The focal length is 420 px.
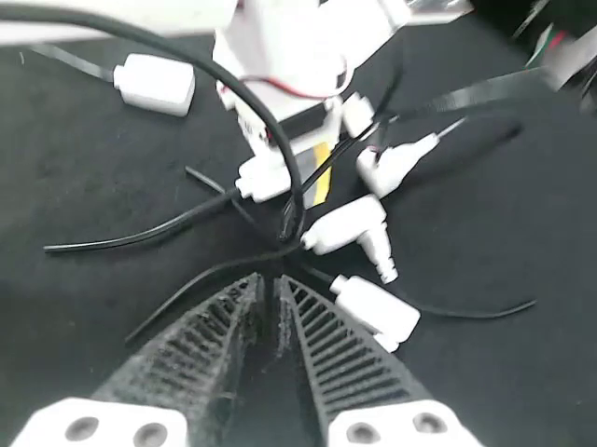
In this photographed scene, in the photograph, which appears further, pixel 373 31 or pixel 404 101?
pixel 404 101

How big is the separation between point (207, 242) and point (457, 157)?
0.213 meters

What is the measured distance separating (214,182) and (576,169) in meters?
0.306

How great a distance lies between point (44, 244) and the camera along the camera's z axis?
0.897 feet

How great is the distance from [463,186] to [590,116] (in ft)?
0.522

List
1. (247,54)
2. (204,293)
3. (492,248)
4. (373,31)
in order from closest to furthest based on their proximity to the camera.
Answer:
(247,54) < (373,31) < (204,293) < (492,248)

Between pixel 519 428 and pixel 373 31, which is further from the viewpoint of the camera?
pixel 519 428

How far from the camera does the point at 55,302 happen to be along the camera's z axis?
0.263 m

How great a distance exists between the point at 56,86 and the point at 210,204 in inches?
5.76

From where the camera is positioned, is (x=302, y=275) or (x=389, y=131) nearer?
(x=302, y=275)

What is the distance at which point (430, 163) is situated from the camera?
343 mm

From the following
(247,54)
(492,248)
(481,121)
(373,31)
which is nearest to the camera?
(247,54)

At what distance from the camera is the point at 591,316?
0.319 metres

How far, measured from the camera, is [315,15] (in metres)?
0.184

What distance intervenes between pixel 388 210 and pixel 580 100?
23.2 centimetres

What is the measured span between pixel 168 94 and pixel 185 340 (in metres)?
0.260

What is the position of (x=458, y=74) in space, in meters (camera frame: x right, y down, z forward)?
(0.148, -0.128, 0.380)

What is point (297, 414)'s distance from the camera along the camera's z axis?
10.38 inches

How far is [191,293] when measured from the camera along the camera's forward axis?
0.278m

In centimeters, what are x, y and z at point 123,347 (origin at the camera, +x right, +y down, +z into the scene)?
(-10.4, 8.0, 26.0)

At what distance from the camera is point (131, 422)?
0.237ft

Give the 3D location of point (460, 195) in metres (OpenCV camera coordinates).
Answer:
(0.133, -0.018, 0.337)

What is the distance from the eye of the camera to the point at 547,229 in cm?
33.8
